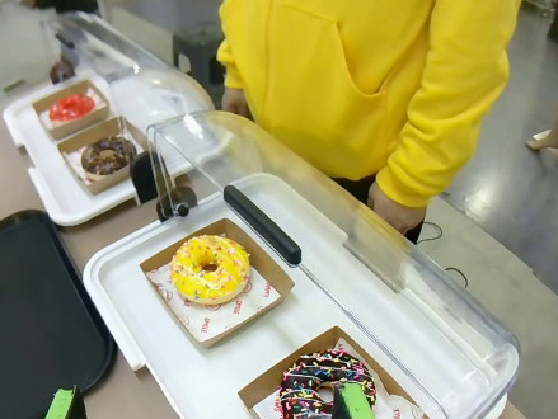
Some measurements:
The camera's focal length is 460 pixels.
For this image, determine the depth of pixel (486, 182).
Somewhere near 203.5 cm.
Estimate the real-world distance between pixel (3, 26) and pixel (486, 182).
roughly 294.5 cm
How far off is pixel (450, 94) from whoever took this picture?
Approximately 48.3 cm.
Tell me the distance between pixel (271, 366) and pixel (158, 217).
approx 28.0 cm
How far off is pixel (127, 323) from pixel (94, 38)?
I'd say 43.6 cm.
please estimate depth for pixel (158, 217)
Roughly 63.4 cm.
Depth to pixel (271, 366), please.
46.7 cm or so.
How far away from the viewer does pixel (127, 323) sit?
50.0 cm.
